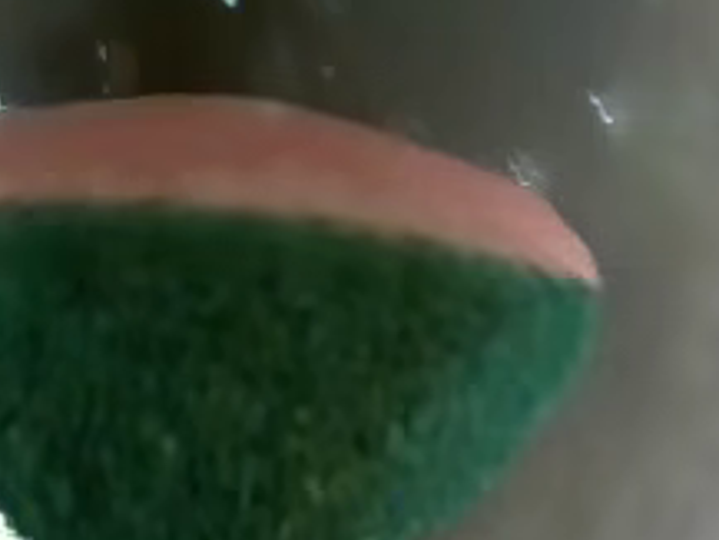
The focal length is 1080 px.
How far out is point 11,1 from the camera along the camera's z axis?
116 millimetres

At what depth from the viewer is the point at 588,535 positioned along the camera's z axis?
0.520 ft

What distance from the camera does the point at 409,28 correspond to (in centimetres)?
12.6

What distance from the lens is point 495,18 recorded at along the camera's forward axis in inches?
5.03

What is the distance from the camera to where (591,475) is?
0.155m

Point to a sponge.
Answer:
(220, 379)

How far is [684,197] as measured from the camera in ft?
0.464

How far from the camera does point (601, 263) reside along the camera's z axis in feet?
0.468
